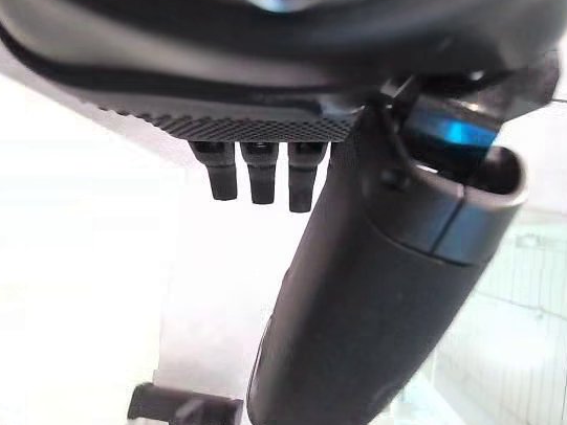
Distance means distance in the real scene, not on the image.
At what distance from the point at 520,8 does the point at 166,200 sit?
0.626 meters

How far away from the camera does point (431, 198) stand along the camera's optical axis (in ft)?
0.159

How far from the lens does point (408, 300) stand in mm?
56

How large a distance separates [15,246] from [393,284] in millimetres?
355

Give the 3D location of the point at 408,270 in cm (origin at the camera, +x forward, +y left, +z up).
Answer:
(5.4, -2.2, -1.0)

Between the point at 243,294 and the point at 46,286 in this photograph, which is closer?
the point at 46,286

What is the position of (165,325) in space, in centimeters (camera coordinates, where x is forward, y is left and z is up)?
(57.9, 21.8, -20.9)

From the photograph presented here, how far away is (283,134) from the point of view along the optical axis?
0.294ft

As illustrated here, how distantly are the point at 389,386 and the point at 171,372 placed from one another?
0.605 meters

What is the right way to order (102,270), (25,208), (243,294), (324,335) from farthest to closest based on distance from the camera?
(243,294), (102,270), (25,208), (324,335)

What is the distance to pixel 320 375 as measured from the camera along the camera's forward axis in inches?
2.81

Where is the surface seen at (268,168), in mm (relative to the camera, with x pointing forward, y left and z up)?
(154, 7, 21)

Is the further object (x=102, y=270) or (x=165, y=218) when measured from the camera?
(x=165, y=218)

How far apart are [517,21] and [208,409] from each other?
1.839 feet

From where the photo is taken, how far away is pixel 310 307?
0.225ft

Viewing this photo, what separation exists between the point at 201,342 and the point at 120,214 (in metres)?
0.275

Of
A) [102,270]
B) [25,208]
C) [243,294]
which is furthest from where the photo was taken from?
[243,294]

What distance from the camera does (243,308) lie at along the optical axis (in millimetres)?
581

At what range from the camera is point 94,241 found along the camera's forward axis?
41.0 centimetres

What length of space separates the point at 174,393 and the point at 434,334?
0.563 meters

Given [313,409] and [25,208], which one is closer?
[313,409]

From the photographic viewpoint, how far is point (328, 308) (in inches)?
2.55

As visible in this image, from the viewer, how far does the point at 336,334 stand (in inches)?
2.56
